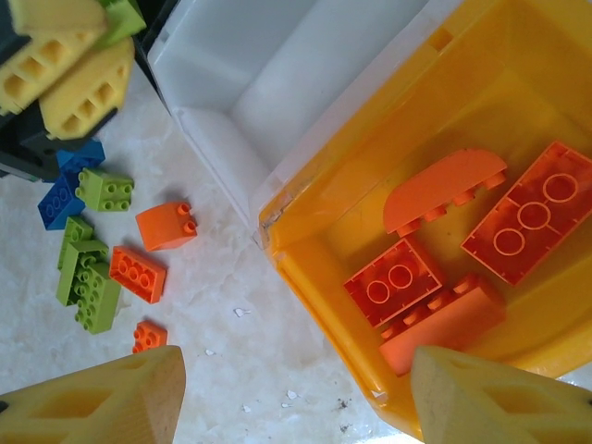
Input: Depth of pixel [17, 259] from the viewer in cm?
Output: The camera is 46.8 centimetres from pixel [17, 259].
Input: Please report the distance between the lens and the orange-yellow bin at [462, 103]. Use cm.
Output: The depth is 19.7 centimetres.
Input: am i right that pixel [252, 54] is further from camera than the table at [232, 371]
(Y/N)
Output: N
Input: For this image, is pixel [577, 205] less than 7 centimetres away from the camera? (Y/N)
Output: N
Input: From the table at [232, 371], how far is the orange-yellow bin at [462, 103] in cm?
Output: roughly 25.3 centimetres
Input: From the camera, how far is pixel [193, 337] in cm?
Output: I'd say 31.5 centimetres.
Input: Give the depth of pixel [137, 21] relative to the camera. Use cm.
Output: I'd estimate 18.5 centimetres.
